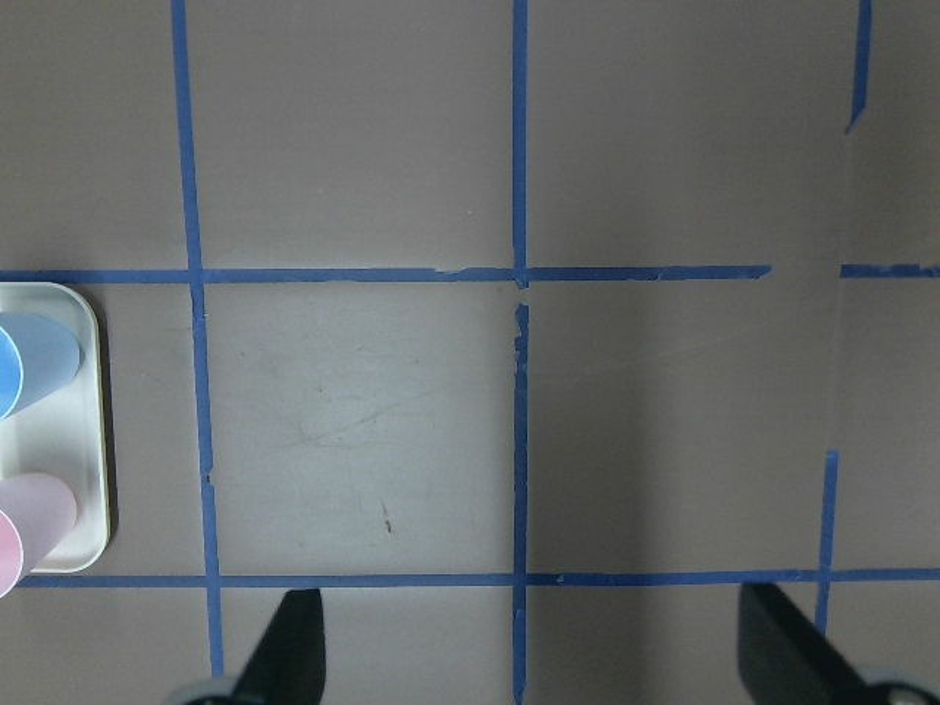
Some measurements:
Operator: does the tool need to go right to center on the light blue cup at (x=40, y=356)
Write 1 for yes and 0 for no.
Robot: 0
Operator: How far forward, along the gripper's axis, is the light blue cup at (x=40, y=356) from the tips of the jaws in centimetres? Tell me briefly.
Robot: Looks like 28.9 centimeters.
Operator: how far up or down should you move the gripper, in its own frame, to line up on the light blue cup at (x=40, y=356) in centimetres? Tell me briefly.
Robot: 2.4 centimeters up in the wrist view.
